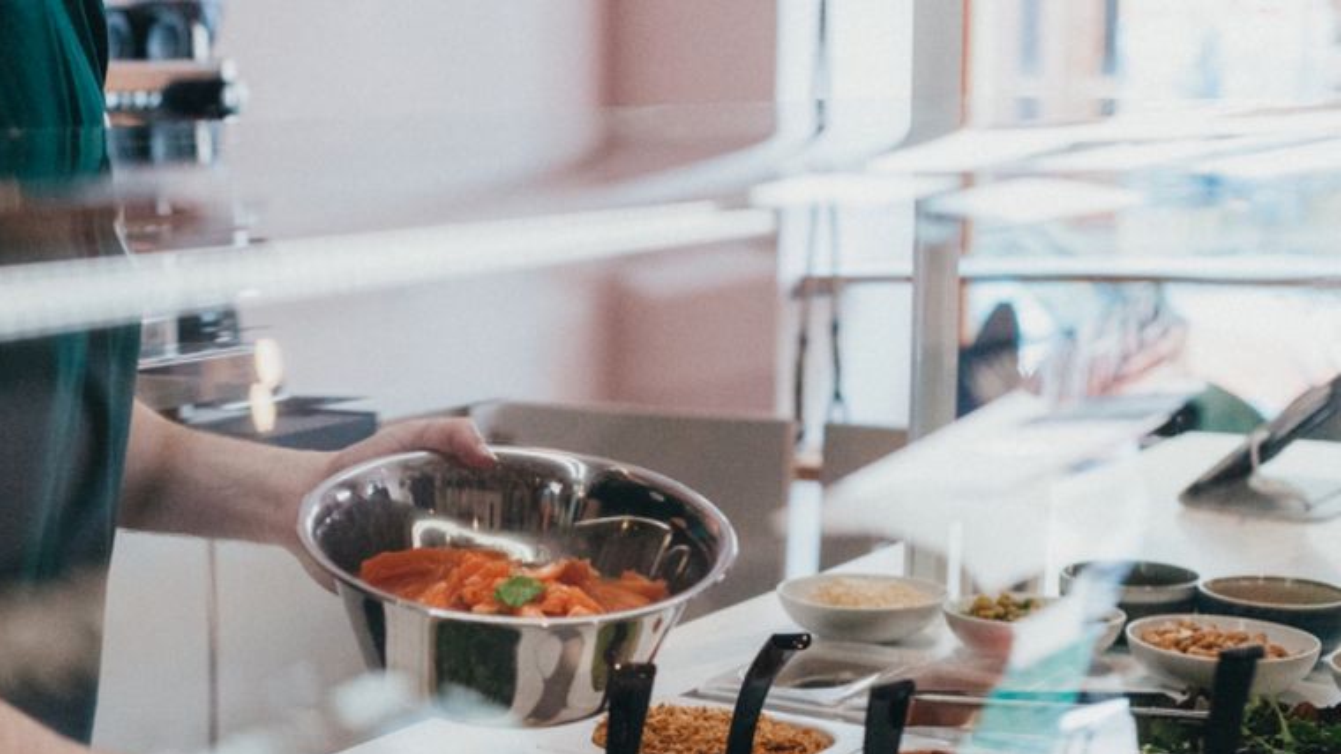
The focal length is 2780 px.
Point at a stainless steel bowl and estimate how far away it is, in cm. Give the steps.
Location: (526, 532)
Edge pixels: (311, 553), (727, 571)
Size in the image = √((727 - 311)² + (571 - 553)²) = 416 px
Real size ≈ 20.7 cm
Depth = focal length · real size / size in the image = 2780 · 20.7 / 416 = 138.3 cm
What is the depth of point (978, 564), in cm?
195.8
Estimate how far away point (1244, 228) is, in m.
1.897
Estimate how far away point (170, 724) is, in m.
1.219
